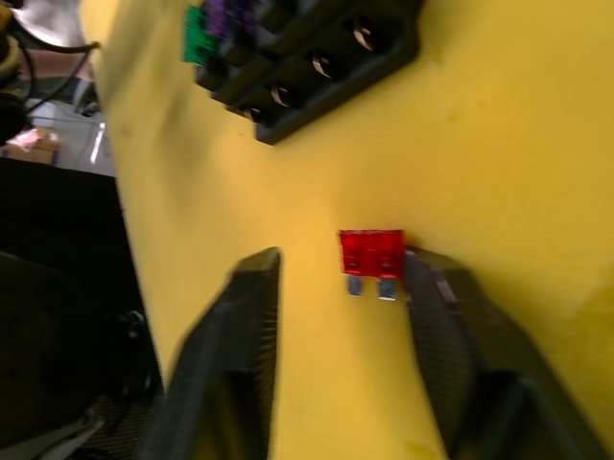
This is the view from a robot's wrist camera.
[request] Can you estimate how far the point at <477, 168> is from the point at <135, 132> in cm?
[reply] 23.4
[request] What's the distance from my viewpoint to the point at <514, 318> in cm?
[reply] 8.0
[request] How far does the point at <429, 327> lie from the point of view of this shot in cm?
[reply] 7.7
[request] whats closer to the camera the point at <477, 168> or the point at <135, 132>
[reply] point at <477, 168>
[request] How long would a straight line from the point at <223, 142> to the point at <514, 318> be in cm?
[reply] 13.6
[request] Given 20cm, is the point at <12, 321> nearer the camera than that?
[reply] No
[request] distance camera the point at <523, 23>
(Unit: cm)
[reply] 8.2
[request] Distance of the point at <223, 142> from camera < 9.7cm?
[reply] No
